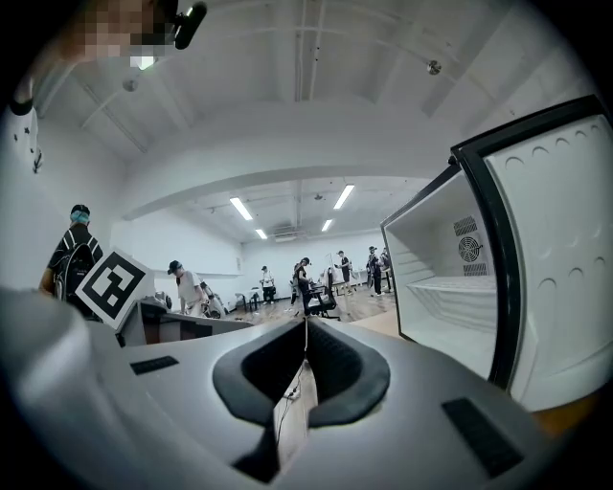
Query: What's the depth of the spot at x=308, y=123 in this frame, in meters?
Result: Roughly 1.45 m.
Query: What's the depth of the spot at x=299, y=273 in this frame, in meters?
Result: Roughly 3.17 m.
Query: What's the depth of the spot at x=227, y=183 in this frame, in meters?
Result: Roughly 1.37 m.
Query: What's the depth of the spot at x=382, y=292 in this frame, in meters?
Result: Roughly 3.80 m.
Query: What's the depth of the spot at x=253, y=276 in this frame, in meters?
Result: Roughly 4.75 m.
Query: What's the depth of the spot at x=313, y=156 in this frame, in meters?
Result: Roughly 1.41 m.
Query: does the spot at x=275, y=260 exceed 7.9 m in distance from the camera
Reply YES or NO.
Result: NO.
